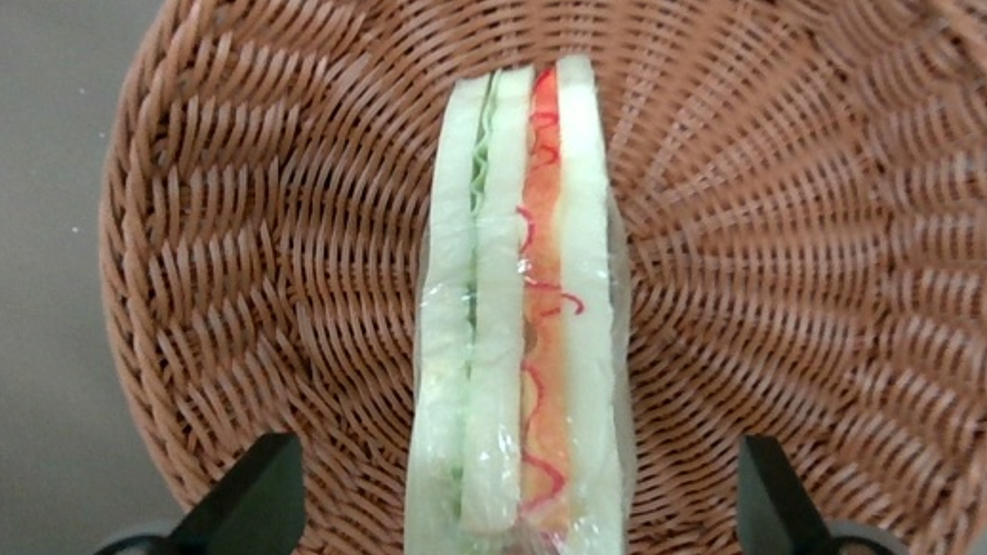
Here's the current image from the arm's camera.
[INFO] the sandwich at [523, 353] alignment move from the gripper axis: 0.1 cm left, then 1.8 cm up
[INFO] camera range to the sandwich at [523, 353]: 17.0 cm
